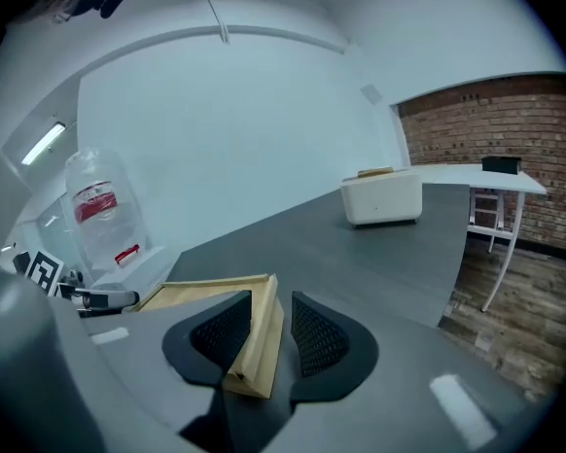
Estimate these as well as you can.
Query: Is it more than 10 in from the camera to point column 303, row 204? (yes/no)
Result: yes
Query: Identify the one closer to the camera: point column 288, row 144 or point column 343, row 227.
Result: point column 343, row 227
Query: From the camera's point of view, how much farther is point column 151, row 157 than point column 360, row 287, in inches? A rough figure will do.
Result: 12
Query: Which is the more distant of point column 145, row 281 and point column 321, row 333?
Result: point column 145, row 281
